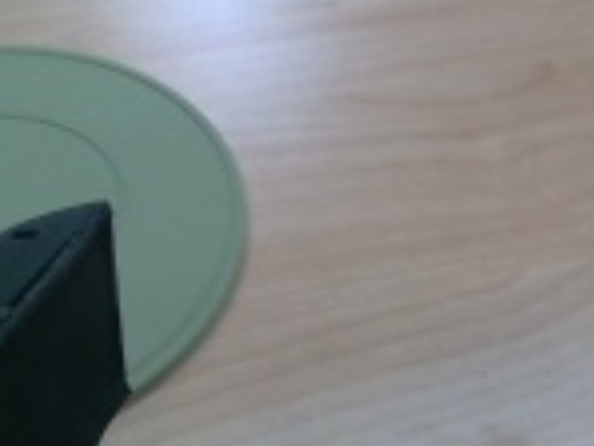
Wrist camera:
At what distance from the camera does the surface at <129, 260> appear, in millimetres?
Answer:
I'd estimate 264 millimetres.
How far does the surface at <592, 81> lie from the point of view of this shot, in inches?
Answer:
Maybe 13.7 inches.
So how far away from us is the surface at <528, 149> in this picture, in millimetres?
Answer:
Around 318 millimetres.
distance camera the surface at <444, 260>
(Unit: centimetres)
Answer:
27.9 centimetres from the camera.
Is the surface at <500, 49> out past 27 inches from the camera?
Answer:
No
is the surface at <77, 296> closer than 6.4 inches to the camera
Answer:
Yes
